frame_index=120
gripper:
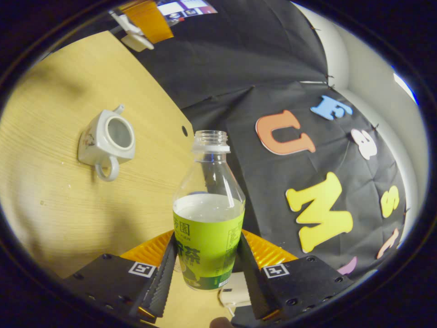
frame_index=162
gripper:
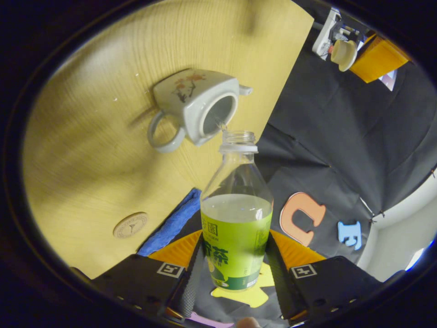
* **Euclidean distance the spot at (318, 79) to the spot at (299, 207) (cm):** 95.7
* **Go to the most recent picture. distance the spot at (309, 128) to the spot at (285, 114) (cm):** 16.9
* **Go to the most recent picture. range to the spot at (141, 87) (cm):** 13.0
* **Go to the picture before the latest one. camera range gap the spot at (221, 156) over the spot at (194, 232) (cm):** 2.0
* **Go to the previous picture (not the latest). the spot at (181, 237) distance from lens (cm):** 10.0
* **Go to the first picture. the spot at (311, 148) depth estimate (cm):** 63.4
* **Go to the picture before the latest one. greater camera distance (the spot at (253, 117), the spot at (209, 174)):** spot at (253, 117)
